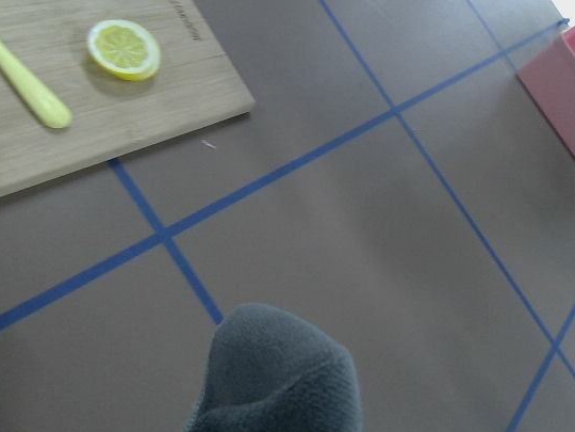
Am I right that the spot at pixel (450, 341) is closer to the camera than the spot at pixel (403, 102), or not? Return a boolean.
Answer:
True
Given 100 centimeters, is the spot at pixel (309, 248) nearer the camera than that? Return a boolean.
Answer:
True
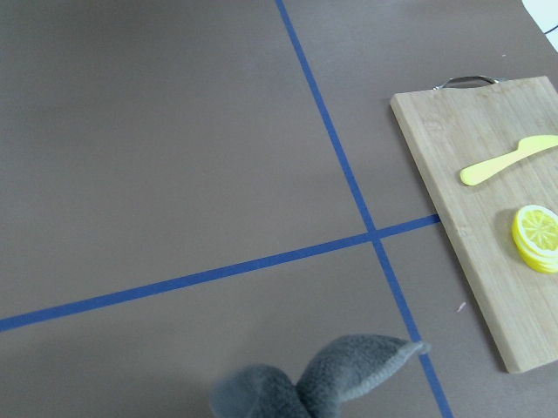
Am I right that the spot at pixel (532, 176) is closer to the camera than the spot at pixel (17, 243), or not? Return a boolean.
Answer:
False
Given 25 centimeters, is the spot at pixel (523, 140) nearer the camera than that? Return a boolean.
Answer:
False
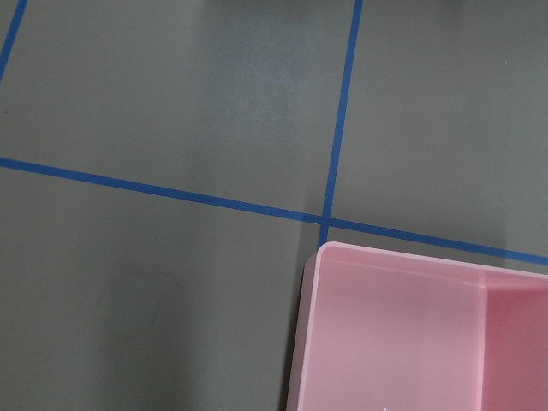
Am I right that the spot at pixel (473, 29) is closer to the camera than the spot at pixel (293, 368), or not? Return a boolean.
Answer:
False
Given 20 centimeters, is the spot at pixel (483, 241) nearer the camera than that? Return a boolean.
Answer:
False
